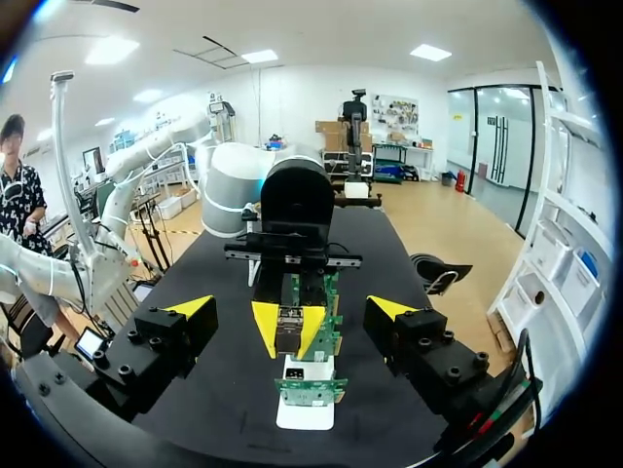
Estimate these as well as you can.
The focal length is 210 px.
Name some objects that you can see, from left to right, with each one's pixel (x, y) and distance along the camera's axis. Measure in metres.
1. white storage bin: [171, 207], 2.869 m
2. white storage bin: [190, 197], 3.318 m
3. cardboard box: [324, 127], 3.488 m
4. white pegboard: [387, 114], 3.575 m
5. cardboard box: [396, 136], 3.719 m
6. black chair: [436, 276], 0.769 m

